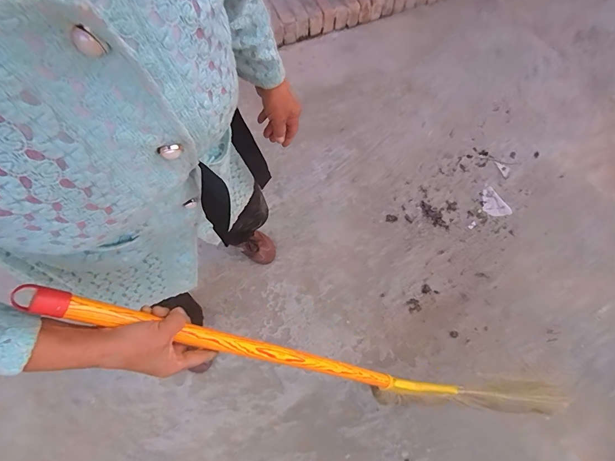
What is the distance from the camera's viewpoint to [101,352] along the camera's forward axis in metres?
0.351

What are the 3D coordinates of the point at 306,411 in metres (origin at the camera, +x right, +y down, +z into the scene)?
(-0.004, 0.523, 1.018)

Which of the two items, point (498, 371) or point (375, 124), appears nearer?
point (498, 371)

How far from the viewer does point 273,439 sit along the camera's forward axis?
0.993m

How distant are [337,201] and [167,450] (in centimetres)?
92.1

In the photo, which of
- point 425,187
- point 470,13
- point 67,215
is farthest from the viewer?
point 470,13

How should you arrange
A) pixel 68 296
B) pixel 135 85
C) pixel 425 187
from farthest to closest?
pixel 425 187 → pixel 68 296 → pixel 135 85

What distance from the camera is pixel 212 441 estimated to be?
0.984 metres

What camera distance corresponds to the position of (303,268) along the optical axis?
119.6 centimetres

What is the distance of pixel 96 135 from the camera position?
0.193 meters

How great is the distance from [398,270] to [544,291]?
0.470 metres

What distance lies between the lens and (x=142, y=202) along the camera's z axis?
266 millimetres

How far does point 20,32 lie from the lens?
0.451 feet

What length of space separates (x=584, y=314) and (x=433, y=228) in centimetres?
52.6

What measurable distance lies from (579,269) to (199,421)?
1.277 meters

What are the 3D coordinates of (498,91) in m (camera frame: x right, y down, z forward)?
(0.716, -0.523, 1.351)

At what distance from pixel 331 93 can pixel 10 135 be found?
1.475m

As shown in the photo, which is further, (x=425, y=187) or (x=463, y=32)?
(x=463, y=32)

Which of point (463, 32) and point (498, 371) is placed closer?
point (498, 371)

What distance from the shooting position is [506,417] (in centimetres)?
105.2

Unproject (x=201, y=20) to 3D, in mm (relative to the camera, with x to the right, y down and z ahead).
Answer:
(-64, -127, 213)

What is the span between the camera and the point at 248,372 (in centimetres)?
104.4

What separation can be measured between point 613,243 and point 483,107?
0.645 meters
